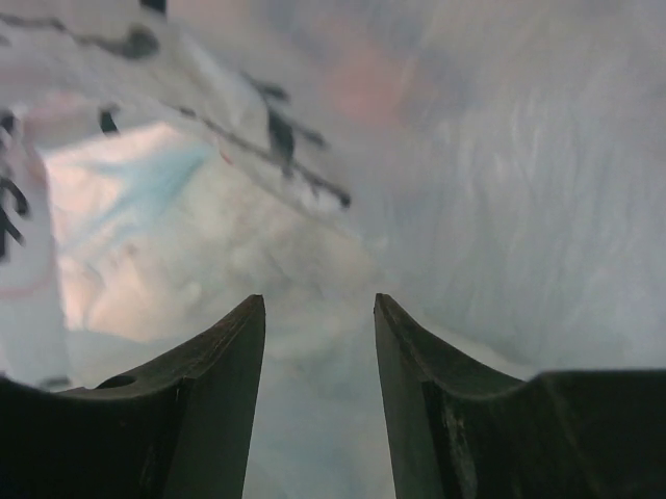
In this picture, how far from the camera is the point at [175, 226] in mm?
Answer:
277
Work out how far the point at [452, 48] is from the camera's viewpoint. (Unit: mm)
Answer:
214
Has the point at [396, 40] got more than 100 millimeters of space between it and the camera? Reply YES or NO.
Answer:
YES
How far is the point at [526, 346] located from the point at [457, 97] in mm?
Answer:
129
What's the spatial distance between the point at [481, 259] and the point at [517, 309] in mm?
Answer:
29
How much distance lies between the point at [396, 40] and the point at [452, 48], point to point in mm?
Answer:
32
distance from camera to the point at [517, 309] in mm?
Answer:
193
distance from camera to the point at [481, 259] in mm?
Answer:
201
